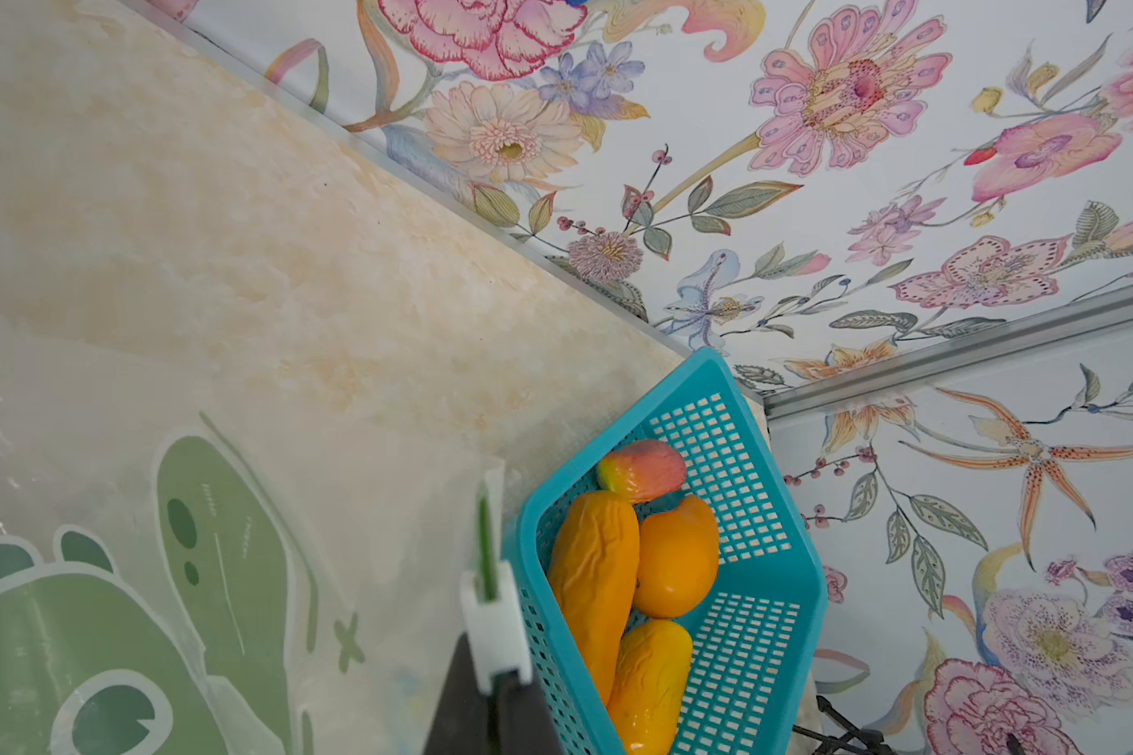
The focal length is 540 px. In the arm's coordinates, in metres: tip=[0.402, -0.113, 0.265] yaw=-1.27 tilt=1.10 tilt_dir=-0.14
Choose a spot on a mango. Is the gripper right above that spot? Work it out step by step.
Mango: at (640, 470)
Going straight down, the gripper lands at: (167, 658)
Offset right in the image ≈ 0.346 m
Offset up in the image ≈ 0.140 m
Image right, in the arm's axes = (cos(yaw), sin(yaw)) = (cos(-1.27), sin(-1.27)) = (0.296, -0.955)
Image up, in the arm's axes = (-sin(yaw), cos(yaw)) = (0.955, 0.296)
Move = offset right * image right + offset up * image up = 0.346 * (0.296, -0.955) + 0.140 * (0.955, 0.296) = (0.236, -0.289) m
Goal = tip + move = (0.402, -0.113) + (0.236, -0.289) = (0.638, -0.402) m
Length of the move = sqrt(0.236^2 + (-0.289)^2) = 0.373 m
Lined up (within 0.02 m)? 0.373 >= 0.02, so no
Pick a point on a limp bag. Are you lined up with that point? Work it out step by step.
Limp bag: at (97, 617)
Going straight down, the gripper lands at: (167, 658)
Offset right in the image ≈ -0.034 m
Offset up in the image ≈ 0.016 m
Image right, in the arm's axes = (cos(yaw), sin(yaw)) = (cos(-1.27), sin(-1.27)) = (0.296, -0.955)
Image up, in the arm's axes = (-sin(yaw), cos(yaw)) = (0.955, 0.296)
Move = offset right * image right + offset up * image up = -0.034 * (0.296, -0.955) + 0.016 * (0.955, 0.296) = (0.005, 0.037) m
Goal = tip + move = (0.402, -0.113) + (0.005, 0.037) = (0.407, -0.076) m
Length of the move = sqrt(0.005^2 + 0.037^2) = 0.037 m
Lined up (within 0.02 m)? 0.037 >= 0.02, so no
